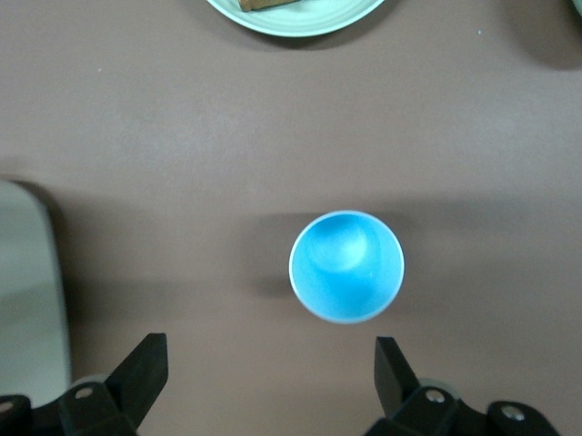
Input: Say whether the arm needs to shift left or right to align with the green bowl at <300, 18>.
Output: right
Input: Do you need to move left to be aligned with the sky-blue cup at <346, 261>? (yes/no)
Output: No
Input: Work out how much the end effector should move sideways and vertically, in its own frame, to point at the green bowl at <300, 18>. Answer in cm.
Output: 1.5 right, 21.6 up
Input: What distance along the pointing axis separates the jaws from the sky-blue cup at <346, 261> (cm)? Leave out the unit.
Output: 15.5
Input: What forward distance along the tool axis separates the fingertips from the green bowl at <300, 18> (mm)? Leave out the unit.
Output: 140
